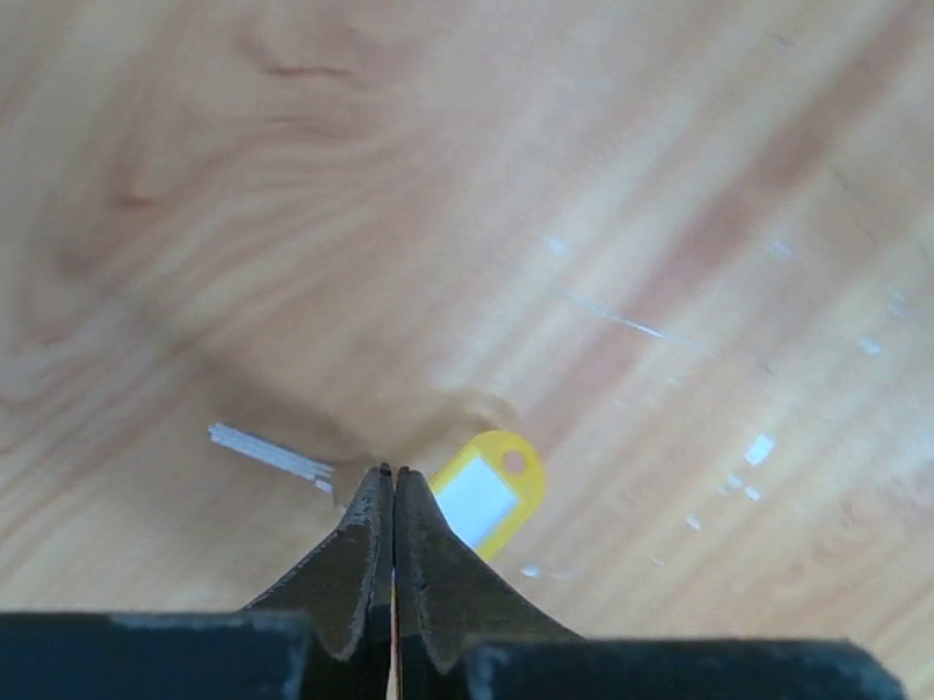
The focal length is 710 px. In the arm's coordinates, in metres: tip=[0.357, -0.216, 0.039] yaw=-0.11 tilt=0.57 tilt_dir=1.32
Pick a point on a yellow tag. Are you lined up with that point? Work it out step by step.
Yellow tag: at (488, 486)
Where the gripper would land: (385, 434)
Error right in the picture ≈ 0.026 m
Error up in the picture ≈ -0.014 m
Picture right, in the arm's axes = (cos(yaw), sin(yaw)) = (cos(-0.11), sin(-0.11)) = (0.994, -0.110)
Picture up, in the arm's axes = (-sin(yaw), cos(yaw)) = (0.110, 0.994)
Move = error right · picture right + error up · picture up = 0.026 · (0.994, -0.110) + (-0.014) · (0.110, 0.994) = (0.024, -0.017) m
New position = tip + move = (0.357, -0.216) + (0.024, -0.017) = (0.381, -0.233) m
Length of the move = √(0.024² + (-0.017)²) = 0.029 m
Lined up (within 0.02 m)? 0.029 ≥ 0.02, so no
